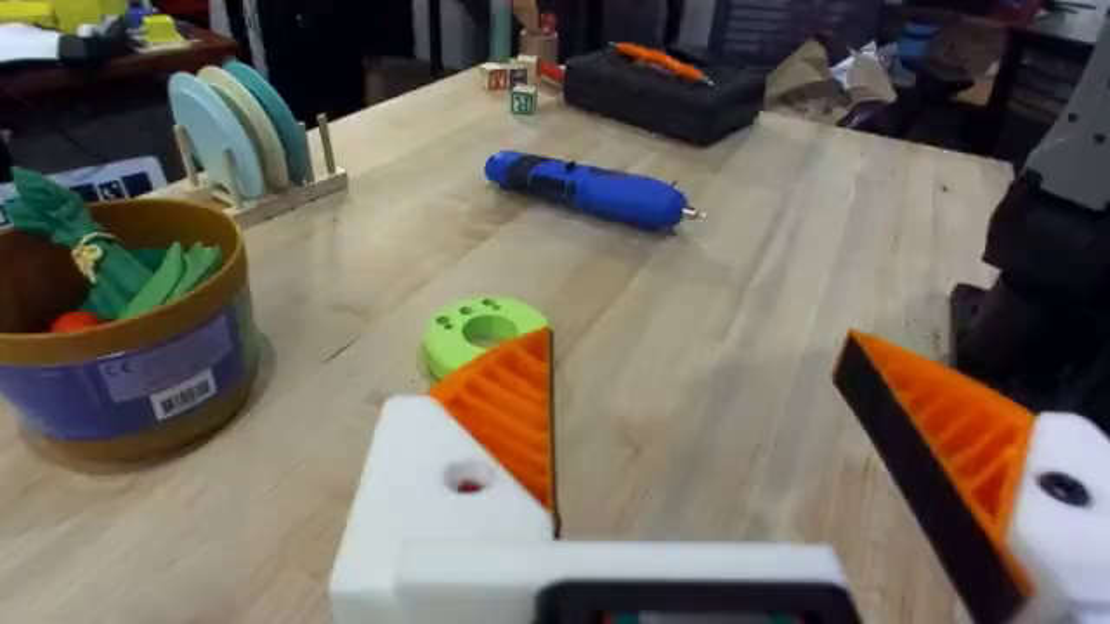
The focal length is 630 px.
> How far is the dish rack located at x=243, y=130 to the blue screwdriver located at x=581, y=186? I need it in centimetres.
29.4 cm
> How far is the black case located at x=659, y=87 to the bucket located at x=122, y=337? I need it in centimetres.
66.3 cm
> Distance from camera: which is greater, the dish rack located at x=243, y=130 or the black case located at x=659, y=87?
The black case
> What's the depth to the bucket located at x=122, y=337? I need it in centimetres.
29.2 cm
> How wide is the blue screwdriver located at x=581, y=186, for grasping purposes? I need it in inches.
1.8 in
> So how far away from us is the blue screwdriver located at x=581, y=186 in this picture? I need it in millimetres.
598 mm
